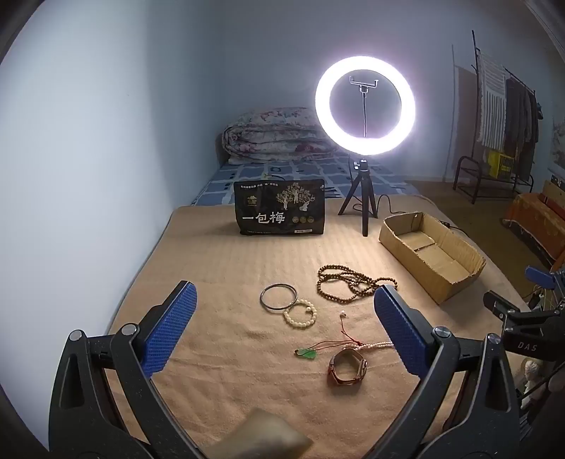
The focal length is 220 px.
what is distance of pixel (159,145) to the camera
approximately 585 millimetres
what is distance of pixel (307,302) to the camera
approximately 384 millimetres
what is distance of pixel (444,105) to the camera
approximately 1469 millimetres
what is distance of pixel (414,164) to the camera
approximately 1818 millimetres
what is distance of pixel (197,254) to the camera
approximately 523 millimetres
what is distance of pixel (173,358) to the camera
approximately 277 millimetres
